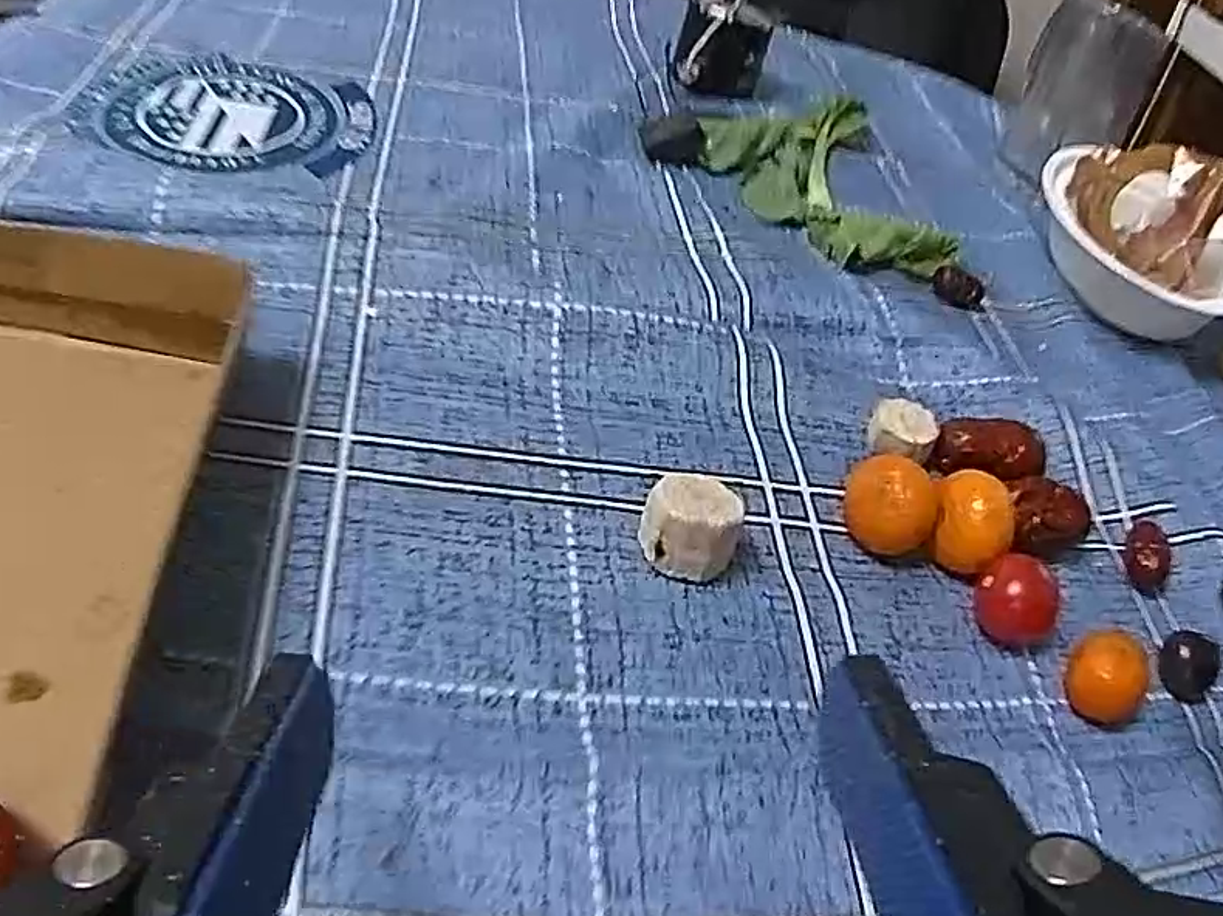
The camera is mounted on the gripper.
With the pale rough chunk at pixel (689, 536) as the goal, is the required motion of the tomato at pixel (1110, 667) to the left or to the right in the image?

Left.

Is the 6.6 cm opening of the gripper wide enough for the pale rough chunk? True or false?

True.

